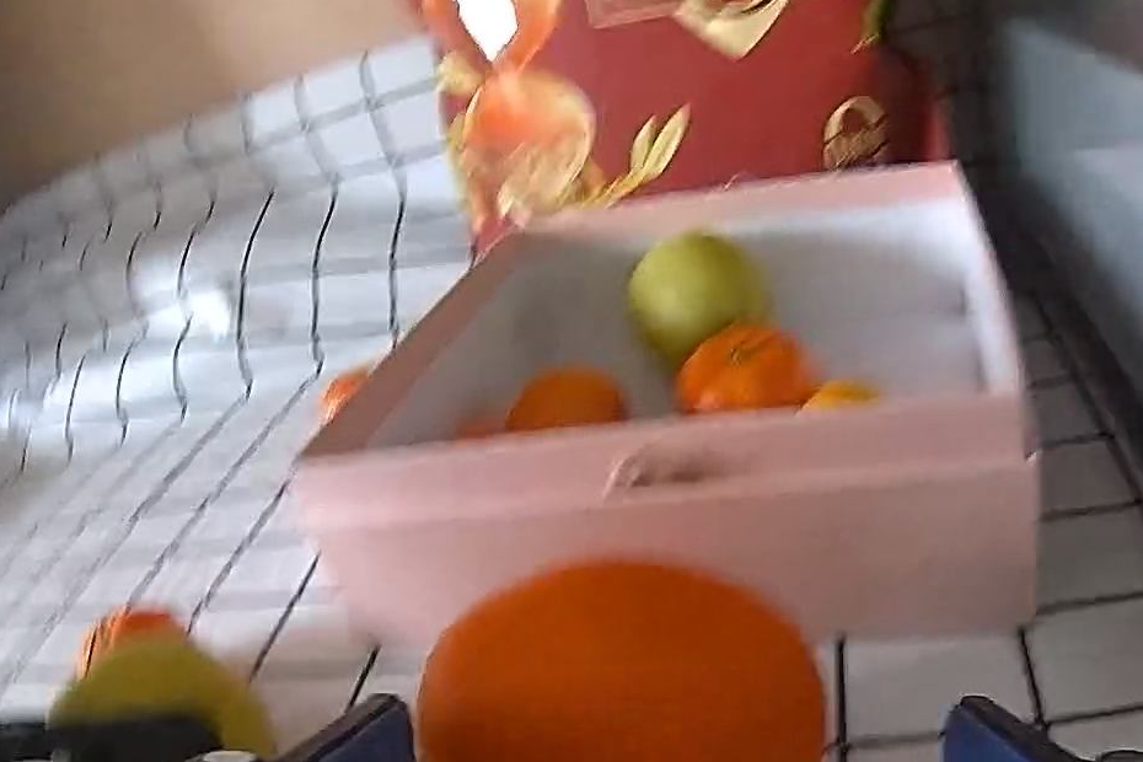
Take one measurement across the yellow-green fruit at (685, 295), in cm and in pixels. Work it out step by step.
Physical size ≈ 5.1 cm
Edge pixels: (636, 323), (752, 259)
Size in the image = √((752 - 636)² + (323 - 259)²) = 132 px
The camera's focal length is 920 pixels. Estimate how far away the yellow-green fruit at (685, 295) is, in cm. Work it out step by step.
Distance from the camera = focal length × physical size / size in the image = 920 × 5.1 / 132 = 35.5 cm
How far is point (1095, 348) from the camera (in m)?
0.262
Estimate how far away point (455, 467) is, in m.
0.227
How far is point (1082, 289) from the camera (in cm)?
28.4
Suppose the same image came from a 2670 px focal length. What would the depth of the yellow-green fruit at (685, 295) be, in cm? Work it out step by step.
Distance from the camera = focal length × physical size / size in the image = 2670 × 5.1 / 132 = 103.2 cm
